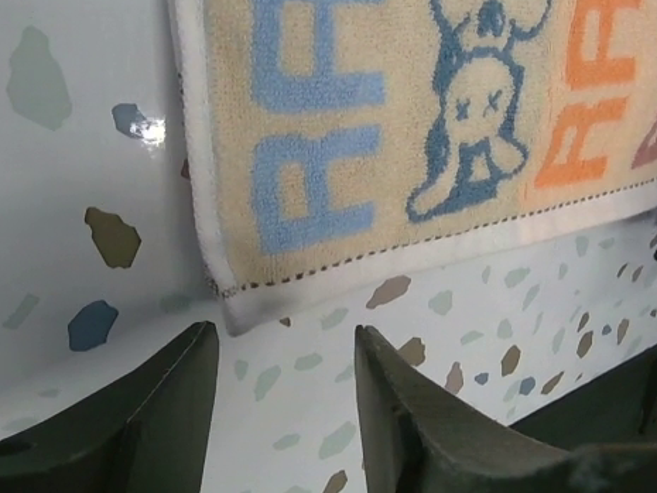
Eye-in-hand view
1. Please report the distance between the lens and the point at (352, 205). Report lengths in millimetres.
The camera is 173 mm from the point at (352, 205).
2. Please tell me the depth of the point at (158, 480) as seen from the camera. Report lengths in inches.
The depth is 3.4 in.
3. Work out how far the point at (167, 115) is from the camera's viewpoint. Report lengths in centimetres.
The point at (167, 115) sits about 13.7 cm away.
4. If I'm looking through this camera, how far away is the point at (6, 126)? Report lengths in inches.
Close to 4.6 in.
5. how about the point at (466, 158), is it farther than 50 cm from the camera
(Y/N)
N
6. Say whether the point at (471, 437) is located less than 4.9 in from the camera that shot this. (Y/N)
Y
